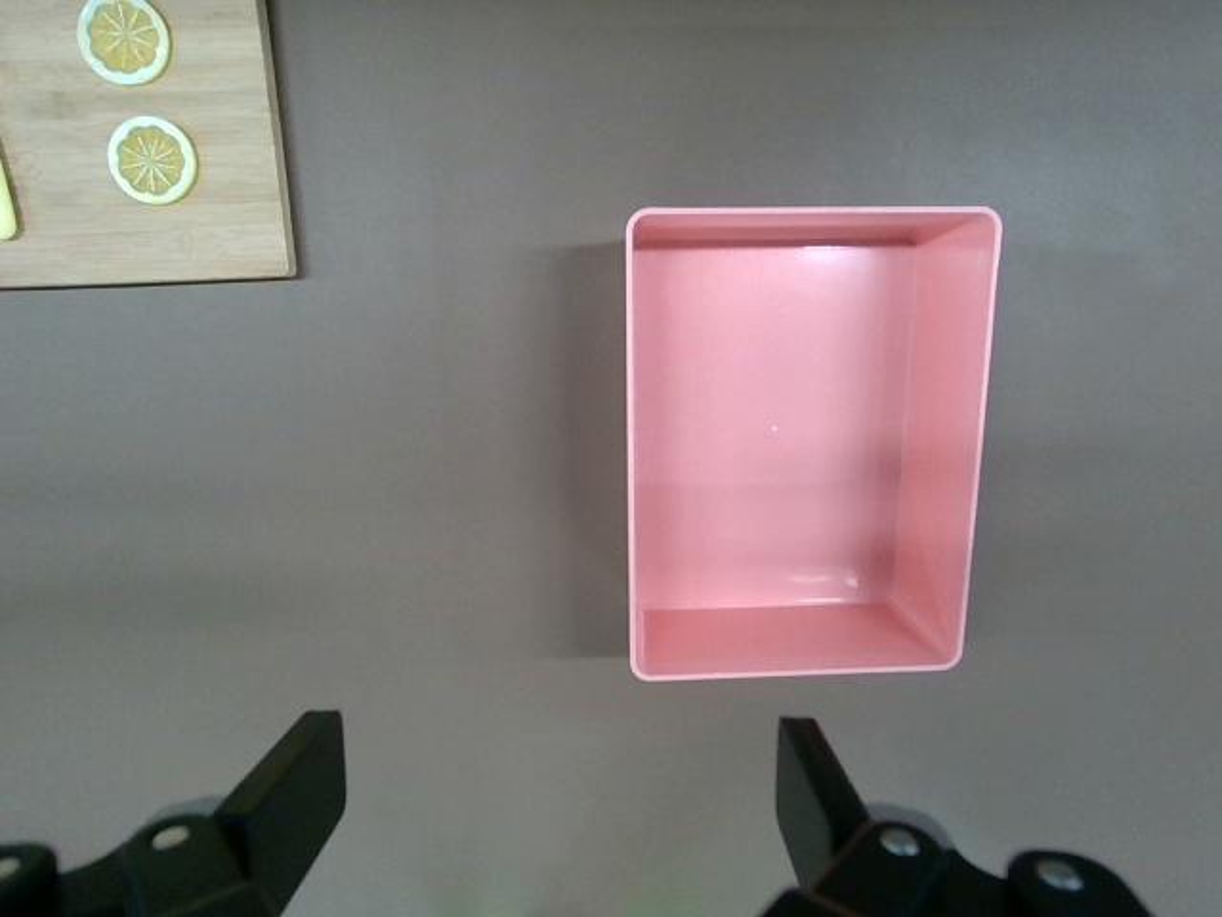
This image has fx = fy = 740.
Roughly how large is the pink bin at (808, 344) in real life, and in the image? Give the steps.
Physical size ≈ 32.2 cm
Opposite edges: (813, 209), (813, 673)
Apparent size = 673 − 209 = 464 px
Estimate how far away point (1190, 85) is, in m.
0.549
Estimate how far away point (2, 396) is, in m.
0.561
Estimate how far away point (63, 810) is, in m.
0.635
